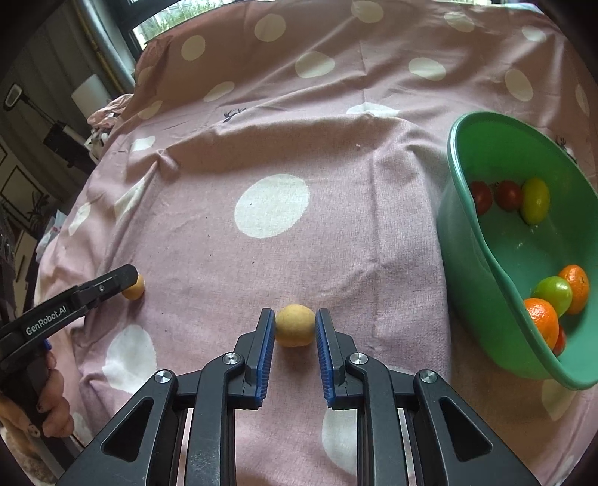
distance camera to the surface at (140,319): 168mm
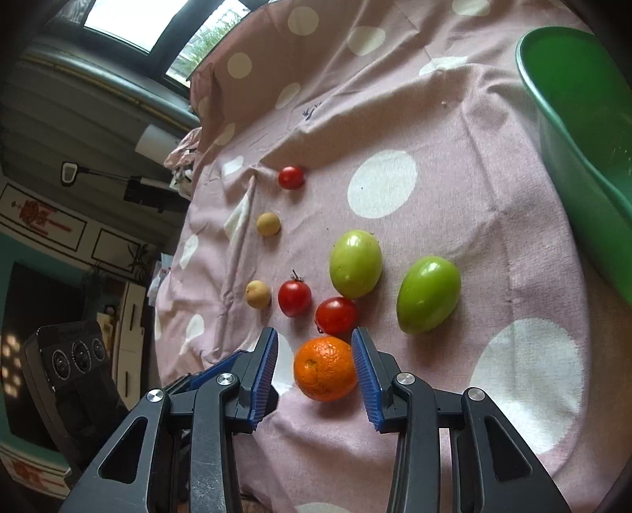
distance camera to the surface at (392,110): 183mm
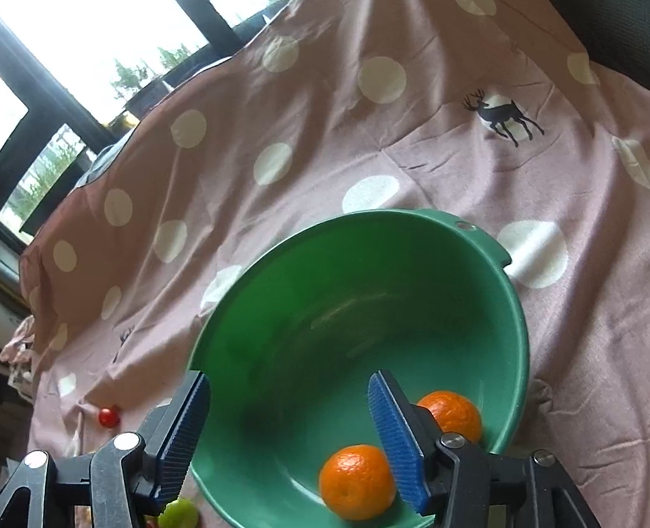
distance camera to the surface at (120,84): 958mm
